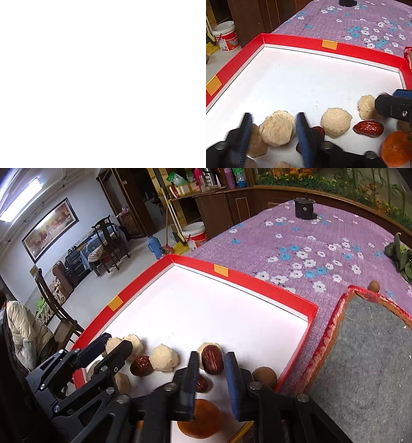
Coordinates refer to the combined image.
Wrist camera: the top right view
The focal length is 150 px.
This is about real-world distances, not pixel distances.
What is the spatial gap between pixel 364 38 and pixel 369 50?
115mm

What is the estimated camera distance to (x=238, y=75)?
0.210 metres

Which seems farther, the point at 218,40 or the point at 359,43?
the point at 218,40

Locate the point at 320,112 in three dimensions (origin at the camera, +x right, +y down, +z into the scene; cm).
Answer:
(1.3, 3.2, 16.7)

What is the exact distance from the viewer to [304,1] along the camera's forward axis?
51.33 inches

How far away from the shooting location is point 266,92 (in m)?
0.188

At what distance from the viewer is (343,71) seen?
22.0 cm

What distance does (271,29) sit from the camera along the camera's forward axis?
1512 mm

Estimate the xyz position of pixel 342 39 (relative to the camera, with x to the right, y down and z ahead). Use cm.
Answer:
(7.6, -9.5, 31.6)

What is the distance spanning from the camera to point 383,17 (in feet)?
1.432

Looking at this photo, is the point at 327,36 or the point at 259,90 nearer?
the point at 259,90

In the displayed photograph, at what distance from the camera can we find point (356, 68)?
225 mm

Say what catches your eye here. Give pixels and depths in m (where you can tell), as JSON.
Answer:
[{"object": "red-rimmed white tray", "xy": [235, 69], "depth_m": 0.203}, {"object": "orange", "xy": [396, 149]}, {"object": "date", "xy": [368, 128], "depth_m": 0.138}]

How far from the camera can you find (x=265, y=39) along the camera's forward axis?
0.259m

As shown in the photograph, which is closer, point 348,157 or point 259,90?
point 348,157

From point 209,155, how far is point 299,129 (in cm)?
6.0

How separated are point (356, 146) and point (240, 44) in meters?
1.903

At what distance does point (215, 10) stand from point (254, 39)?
1974mm
